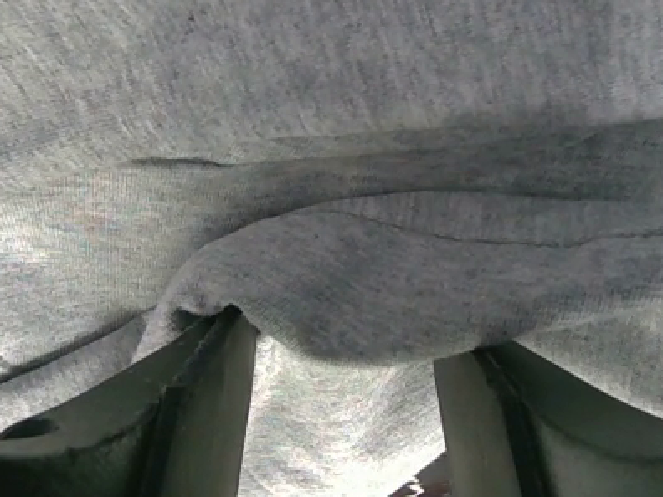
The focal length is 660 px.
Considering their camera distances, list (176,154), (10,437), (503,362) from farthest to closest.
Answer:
(176,154)
(503,362)
(10,437)

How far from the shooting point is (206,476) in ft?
0.33

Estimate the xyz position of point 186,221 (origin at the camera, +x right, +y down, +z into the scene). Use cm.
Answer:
(-3.0, -0.6, 13.6)

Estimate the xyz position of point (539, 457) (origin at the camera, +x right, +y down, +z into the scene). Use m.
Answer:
(0.021, 0.021, 0.067)

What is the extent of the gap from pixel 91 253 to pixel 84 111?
38 millimetres

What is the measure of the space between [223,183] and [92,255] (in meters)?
0.03

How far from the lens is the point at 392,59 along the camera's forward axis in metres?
0.11

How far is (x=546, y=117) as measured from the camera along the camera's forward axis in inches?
4.50

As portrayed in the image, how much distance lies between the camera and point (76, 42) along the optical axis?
10.5cm

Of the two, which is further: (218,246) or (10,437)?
(218,246)

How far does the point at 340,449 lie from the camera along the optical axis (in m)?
0.16

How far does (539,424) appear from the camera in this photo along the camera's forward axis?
0.244ft

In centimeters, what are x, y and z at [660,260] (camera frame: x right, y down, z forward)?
(6.1, 0.2, 12.0)

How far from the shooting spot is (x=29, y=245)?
13.8 cm

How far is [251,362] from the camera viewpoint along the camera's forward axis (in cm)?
14.2

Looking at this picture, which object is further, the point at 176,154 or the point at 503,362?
the point at 176,154

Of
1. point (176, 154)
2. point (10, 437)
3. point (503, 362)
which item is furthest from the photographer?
point (176, 154)

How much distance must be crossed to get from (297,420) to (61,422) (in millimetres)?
86

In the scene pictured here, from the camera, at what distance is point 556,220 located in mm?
125

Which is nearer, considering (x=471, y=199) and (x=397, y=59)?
(x=397, y=59)

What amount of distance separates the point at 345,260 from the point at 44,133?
0.06 m
